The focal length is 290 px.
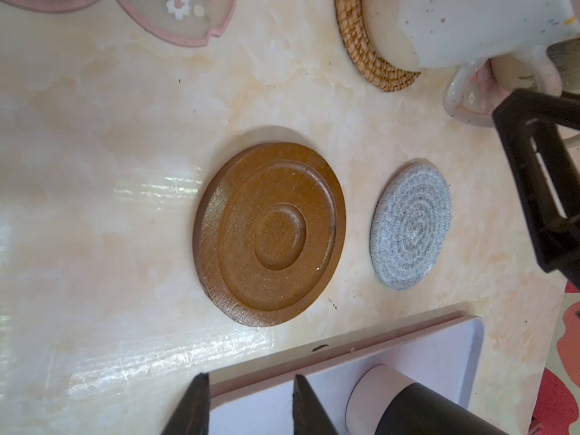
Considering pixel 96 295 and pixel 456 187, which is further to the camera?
pixel 456 187

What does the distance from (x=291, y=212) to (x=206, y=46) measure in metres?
0.10

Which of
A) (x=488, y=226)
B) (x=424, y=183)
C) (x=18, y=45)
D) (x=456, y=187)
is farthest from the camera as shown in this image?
(x=488, y=226)

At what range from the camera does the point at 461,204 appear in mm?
328

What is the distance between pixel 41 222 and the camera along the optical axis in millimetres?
114

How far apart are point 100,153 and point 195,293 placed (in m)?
0.09

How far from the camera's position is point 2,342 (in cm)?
11.1

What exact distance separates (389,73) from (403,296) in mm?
187

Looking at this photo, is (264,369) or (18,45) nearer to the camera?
(18,45)

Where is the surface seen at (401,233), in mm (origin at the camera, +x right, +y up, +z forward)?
(93, -13, 263)

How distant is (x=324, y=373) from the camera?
240mm

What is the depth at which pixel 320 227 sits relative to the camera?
0.20 m

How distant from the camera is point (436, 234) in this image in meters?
0.29

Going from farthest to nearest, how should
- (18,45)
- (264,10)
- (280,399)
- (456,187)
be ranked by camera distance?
(456,187)
(280,399)
(264,10)
(18,45)

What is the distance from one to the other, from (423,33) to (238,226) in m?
0.14

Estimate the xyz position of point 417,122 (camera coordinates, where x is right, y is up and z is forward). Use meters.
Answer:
(0.104, 0.074, 0.261)

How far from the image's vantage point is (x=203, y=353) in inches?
6.80

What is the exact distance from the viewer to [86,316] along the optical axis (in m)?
0.13

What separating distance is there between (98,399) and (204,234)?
0.10 m

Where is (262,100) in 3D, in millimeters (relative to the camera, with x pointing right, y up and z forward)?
(-17, 64, 170)

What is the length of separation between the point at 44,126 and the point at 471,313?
452mm

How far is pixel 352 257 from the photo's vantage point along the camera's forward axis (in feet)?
0.79

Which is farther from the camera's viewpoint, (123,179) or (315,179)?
(315,179)
